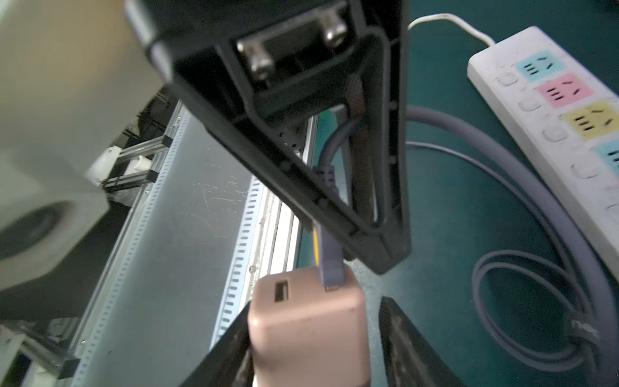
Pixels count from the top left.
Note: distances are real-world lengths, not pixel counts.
A straight line from point x=215, y=297 to point x=191, y=178 would be 308 millimeters long.
As far as I can tell, point x=510, y=371 is 195 millimeters from the camera.
From the camera's viewpoint, the closer of point x=509, y=361 and point x=249, y=255 is point x=509, y=361.
In the depth comparison of point x=215, y=297 and point x=484, y=61, the closer one is point x=484, y=61.
From the viewpoint of this photo, point x=191, y=178 is 551 millimeters away.
Relative to the camera, point x=112, y=276 sits at a depth of 527 millimeters.
